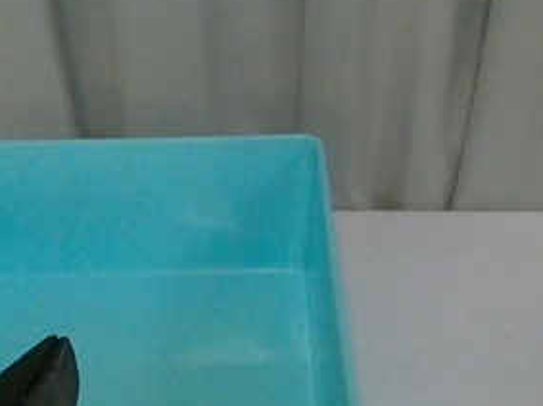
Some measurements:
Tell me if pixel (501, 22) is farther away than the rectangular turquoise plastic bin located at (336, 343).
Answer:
Yes
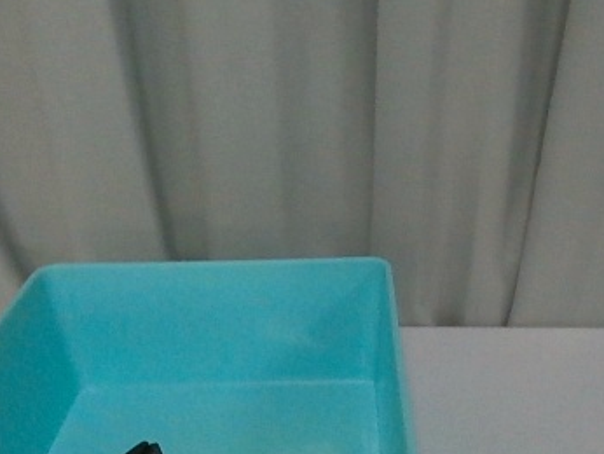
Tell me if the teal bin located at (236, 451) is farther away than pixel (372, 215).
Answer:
No
